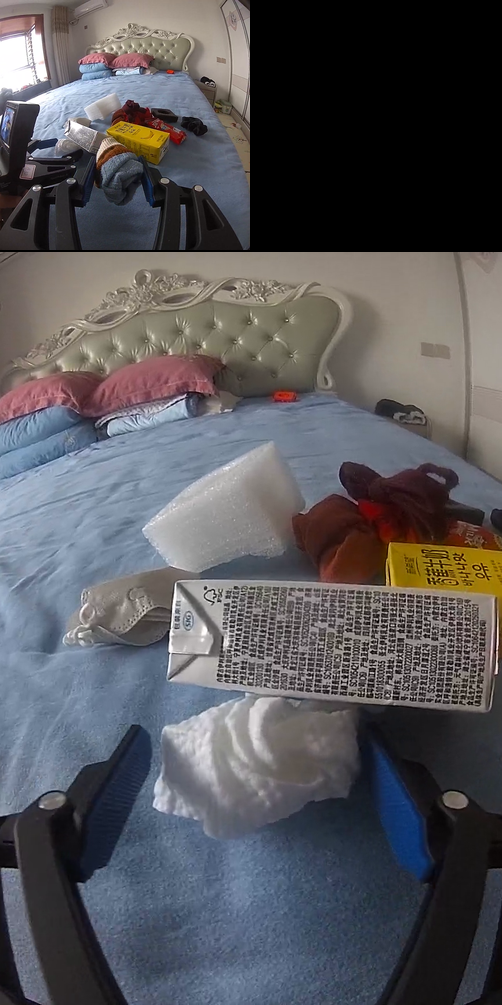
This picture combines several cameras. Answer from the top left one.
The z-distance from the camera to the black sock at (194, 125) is 25 centimetres.
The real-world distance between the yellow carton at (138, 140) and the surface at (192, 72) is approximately 208 centimetres.
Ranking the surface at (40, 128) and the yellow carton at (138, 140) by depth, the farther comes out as the surface at (40, 128).
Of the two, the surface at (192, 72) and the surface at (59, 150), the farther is the surface at (192, 72).
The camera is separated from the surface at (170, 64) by 167 centimetres.
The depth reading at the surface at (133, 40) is 171 centimetres.
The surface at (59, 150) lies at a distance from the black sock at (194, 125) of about 30 centimetres.
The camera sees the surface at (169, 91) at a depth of 64 centimetres.
